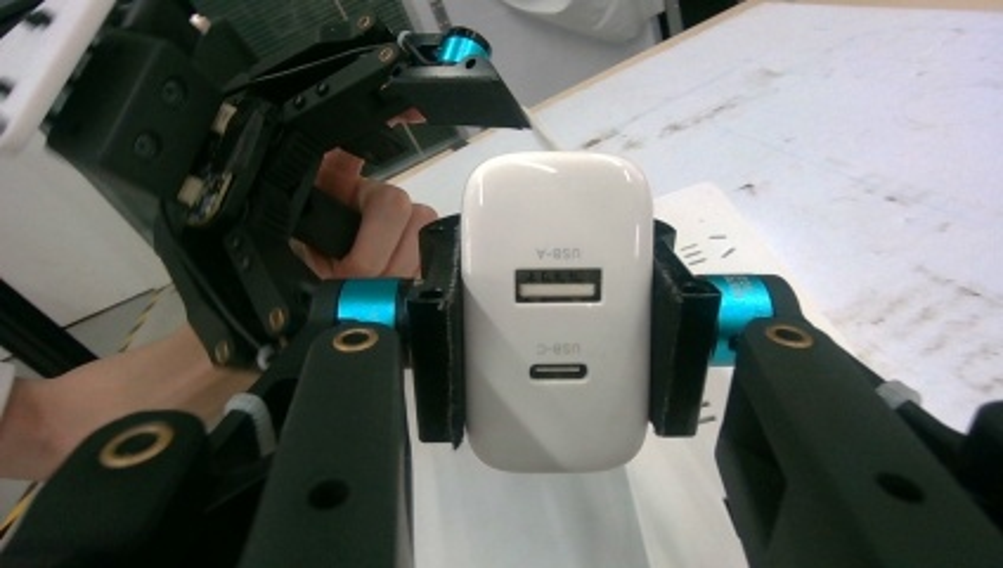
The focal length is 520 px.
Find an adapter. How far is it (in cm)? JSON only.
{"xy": [554, 230], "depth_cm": 9.1}
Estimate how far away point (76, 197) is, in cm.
211.0
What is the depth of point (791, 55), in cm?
44.2
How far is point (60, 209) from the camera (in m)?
2.12
